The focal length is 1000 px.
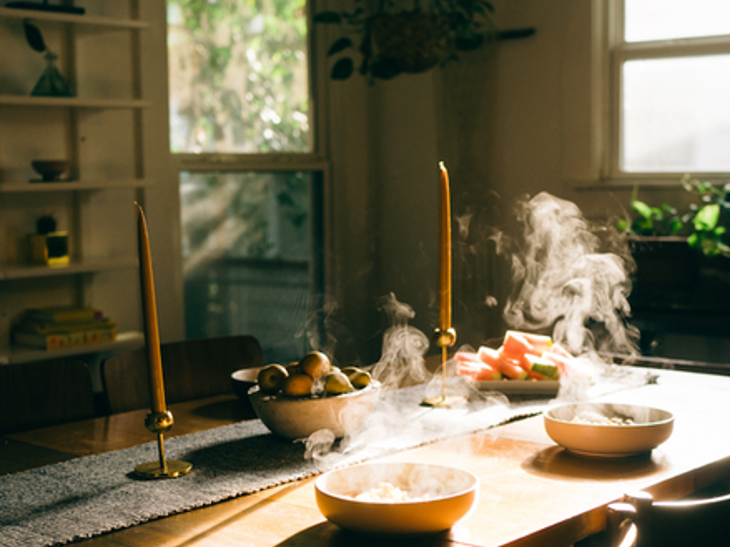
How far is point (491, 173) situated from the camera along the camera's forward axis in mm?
4146

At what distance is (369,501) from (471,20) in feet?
9.62

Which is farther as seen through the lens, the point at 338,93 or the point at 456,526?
the point at 338,93

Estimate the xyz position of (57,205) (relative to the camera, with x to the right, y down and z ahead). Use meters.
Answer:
(-1.05, -0.23, 3.45)

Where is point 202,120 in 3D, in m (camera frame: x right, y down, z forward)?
(-0.63, -0.59, 3.94)

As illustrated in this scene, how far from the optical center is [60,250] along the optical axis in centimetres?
330

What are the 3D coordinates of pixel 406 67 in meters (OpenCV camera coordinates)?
(0.15, -0.75, 3.65)

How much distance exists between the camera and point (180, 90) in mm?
3863

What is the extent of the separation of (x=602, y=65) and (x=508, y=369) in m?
2.01

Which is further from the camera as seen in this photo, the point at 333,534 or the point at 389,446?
the point at 389,446

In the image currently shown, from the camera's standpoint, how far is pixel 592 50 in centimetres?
382

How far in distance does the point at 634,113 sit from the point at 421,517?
115 inches

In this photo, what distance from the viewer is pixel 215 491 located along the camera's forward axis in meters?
1.49

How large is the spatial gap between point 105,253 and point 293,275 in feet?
3.16

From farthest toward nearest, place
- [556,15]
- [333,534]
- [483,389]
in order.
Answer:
1. [556,15]
2. [483,389]
3. [333,534]

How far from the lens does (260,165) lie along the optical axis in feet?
13.6

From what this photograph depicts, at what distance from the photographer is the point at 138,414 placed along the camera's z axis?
2053 mm

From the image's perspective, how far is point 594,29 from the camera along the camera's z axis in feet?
12.5

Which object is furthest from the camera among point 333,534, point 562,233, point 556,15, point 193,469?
point 556,15

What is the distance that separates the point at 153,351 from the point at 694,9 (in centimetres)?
286

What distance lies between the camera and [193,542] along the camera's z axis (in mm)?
1273

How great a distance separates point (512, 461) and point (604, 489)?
20 centimetres

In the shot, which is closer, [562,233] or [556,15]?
[562,233]
